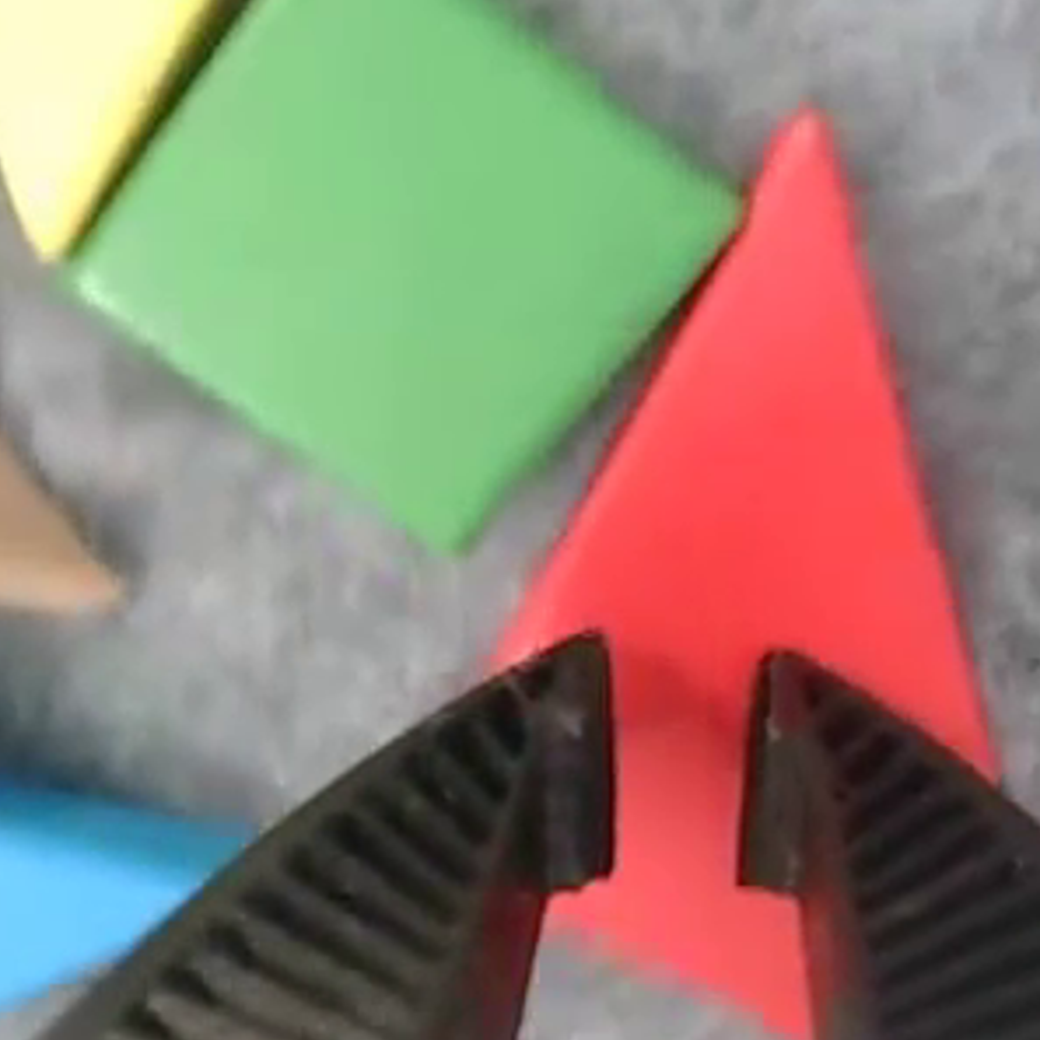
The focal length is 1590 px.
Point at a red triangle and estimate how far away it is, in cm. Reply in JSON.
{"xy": [751, 523], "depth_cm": 12.5}
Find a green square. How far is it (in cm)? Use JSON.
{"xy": [393, 229], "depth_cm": 11.4}
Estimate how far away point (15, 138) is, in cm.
11.0
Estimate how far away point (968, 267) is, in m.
0.12
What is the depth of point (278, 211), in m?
0.11
